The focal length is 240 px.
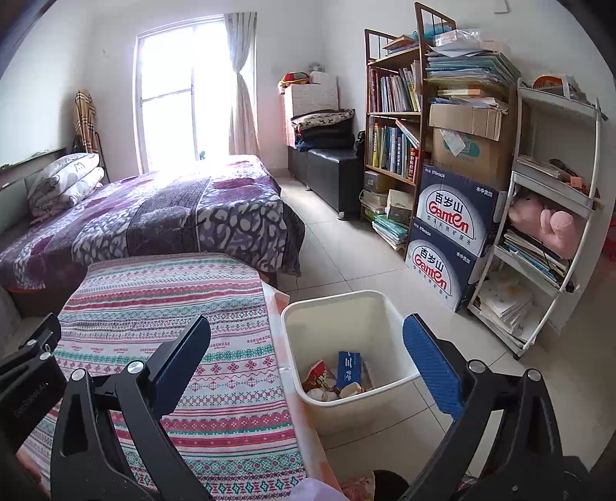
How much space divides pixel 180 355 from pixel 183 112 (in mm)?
2880

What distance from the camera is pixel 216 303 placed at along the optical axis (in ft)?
1.454

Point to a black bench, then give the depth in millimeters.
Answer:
(327, 170), 1436 millimeters

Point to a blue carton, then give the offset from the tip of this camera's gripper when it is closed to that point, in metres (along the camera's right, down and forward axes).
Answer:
(349, 368), offset (0.096, 0.241, 0.383)

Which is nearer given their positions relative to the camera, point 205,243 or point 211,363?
point 211,363

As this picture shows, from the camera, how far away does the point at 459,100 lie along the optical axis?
0.545 metres

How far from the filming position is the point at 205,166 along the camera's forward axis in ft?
4.725

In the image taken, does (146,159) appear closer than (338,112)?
No

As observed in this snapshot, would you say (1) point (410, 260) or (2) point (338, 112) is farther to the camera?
(2) point (338, 112)

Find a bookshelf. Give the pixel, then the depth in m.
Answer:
(397, 127), 0.991 m

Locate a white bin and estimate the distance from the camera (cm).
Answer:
[347,308], 48.1 cm

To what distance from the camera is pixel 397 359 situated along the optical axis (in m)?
0.415

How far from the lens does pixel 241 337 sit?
379mm

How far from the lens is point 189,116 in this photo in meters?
2.102

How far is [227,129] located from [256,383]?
2.545 m

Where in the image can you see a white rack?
[551, 216]

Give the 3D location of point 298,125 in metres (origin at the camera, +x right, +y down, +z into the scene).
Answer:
(-0.081, -1.016, 1.727)

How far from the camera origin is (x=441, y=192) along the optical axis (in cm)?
75.6

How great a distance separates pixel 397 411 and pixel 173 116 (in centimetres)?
303.9

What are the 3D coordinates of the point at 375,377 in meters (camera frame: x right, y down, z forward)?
(0.166, 0.310, 0.510)

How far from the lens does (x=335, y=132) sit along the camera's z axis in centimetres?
179.9

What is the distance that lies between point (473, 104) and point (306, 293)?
88.8cm
